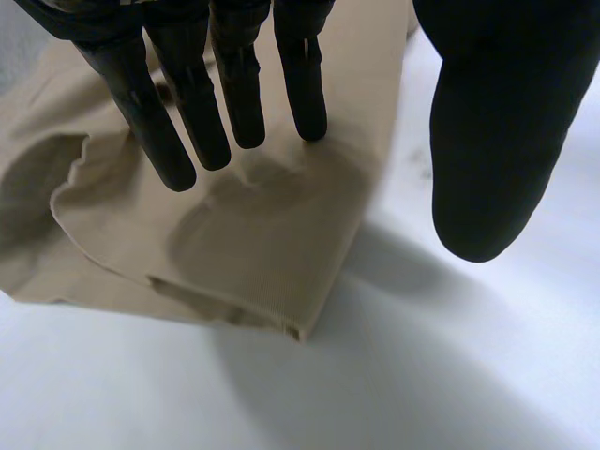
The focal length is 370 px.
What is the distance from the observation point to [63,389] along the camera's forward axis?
1.064ft

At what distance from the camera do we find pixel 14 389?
0.334 metres

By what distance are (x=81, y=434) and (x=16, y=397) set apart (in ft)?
0.272

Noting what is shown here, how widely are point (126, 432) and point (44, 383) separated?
102mm

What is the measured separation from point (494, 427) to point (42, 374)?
1.236 feet

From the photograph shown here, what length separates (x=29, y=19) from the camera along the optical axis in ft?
1.845

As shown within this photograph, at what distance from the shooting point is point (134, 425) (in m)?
0.294

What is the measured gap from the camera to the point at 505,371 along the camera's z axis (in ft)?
0.821

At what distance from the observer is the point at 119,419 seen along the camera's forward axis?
0.300 metres

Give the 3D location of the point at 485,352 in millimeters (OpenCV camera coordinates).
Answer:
(130, 88, 259)

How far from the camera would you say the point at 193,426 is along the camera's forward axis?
11.11 inches

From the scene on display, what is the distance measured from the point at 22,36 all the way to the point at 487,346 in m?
0.748

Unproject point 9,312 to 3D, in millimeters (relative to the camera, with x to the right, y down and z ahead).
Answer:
(-295, 86, 370)

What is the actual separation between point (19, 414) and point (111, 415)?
92 millimetres

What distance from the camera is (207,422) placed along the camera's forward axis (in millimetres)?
281

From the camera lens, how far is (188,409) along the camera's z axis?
0.290m

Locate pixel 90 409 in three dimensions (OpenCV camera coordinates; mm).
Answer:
(-178, 154, 309)
